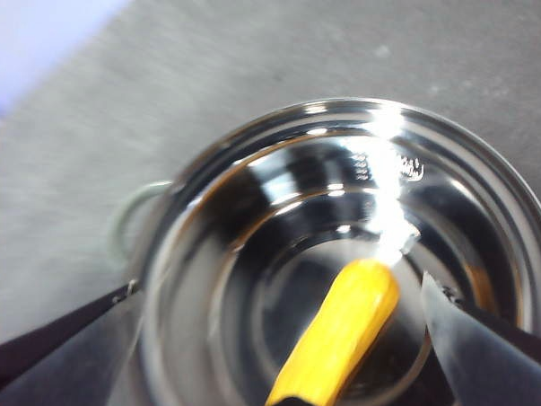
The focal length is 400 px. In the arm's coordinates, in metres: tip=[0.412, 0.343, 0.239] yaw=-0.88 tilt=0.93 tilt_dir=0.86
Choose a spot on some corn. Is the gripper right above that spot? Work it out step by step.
Corn: at (337, 335)
Going straight down, the gripper lands at: (331, 364)
Offset right in the image ≈ 0.005 m
Offset up in the image ≈ 0.015 m
Image right, in the arm's axes = (cos(yaw), sin(yaw)) = (cos(-0.88), sin(-0.88)) = (0.637, -0.771)
Image up, in the arm's axes = (-sin(yaw), cos(yaw)) = (0.771, 0.637)
Move = offset right * image right + offset up * image up = 0.005 * (0.637, -0.771) + 0.015 * (0.771, 0.637) = (0.015, 0.006) m
New position = tip + move = (0.412, 0.343) + (0.015, 0.006) = (0.427, 0.349) m
Length of the move = sqrt(0.015^2 + 0.006^2) = 0.016 m
Lined up (within 0.02 m)? 0.016 < 0.02, so yes
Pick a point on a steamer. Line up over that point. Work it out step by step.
Steamer: at (297, 260)
Going straight down, the gripper lands at: (331, 364)
Offset right in the image ≈ -0.028 m
Offset up in the image ≈ 0.090 m
Image right, in the arm's axes = (cos(yaw), sin(yaw)) = (cos(-0.88), sin(-0.88)) = (0.637, -0.771)
Image up, in the arm's axes = (-sin(yaw), cos(yaw)) = (0.771, 0.637)
Move = offset right * image right + offset up * image up = -0.028 * (0.637, -0.771) + 0.090 * (0.771, 0.637) = (0.052, 0.079) m
New position = tip + move = (0.412, 0.343) + (0.052, 0.079) = (0.464, 0.422) m
Length of the move = sqrt(0.052^2 + 0.079^2) = 0.095 m
Lined up to begin with (within 0.02 m)? 0.095 >= 0.02, so no
